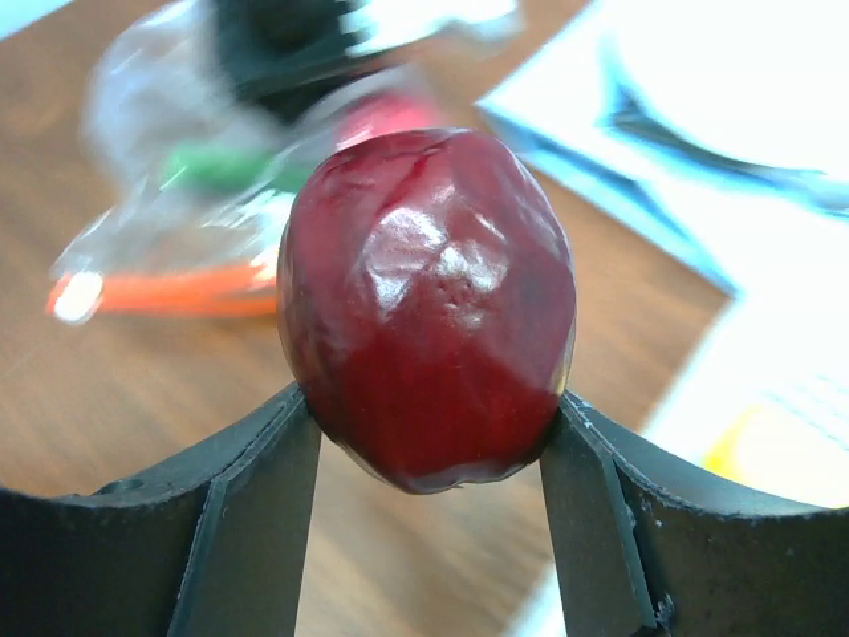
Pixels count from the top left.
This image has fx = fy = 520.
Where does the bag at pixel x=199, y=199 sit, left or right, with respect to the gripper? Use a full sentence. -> The bag at pixel x=199, y=199 is positioned to the gripper's left.
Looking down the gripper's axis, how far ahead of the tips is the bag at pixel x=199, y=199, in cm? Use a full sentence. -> The fingertips would draw level with the bag at pixel x=199, y=199 after a forward move of 21.0 cm.
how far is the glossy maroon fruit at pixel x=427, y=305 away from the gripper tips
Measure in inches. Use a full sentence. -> The distance separating the glossy maroon fruit at pixel x=427, y=305 from the fingertips is 2.0 in.
